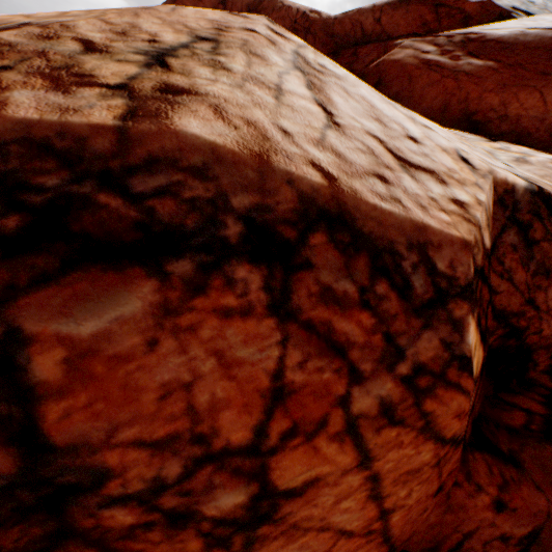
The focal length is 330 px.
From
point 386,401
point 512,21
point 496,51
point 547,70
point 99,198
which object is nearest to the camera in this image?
point 99,198

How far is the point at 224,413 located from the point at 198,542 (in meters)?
1.05

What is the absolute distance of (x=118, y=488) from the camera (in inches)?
94.7

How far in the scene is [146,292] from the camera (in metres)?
2.41

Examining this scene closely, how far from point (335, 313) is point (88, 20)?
13.7 feet

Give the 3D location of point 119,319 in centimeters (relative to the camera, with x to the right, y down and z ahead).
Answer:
(-108, 29, 236)

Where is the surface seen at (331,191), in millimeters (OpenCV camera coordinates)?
(495, -755, 2897)

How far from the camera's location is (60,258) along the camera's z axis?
2.27m

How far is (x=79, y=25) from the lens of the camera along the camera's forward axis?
3437 mm

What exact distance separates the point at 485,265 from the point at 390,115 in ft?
7.62

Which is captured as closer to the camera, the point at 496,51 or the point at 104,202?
the point at 104,202

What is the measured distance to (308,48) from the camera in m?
4.55

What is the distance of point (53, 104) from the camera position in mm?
2405

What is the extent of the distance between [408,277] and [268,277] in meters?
1.43

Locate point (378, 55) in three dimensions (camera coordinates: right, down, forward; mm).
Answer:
(3750, -8081, 11610)

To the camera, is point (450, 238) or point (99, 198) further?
point (450, 238)

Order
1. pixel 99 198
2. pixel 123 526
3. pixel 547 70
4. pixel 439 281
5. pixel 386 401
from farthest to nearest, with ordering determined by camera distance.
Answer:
1. pixel 547 70
2. pixel 439 281
3. pixel 386 401
4. pixel 123 526
5. pixel 99 198

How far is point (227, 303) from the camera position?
2.59 meters

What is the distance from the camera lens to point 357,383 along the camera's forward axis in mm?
2983

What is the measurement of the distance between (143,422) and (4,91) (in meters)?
2.62

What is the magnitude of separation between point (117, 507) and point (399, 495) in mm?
2615

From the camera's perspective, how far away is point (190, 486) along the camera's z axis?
2525mm

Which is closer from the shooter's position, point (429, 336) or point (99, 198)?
point (99, 198)
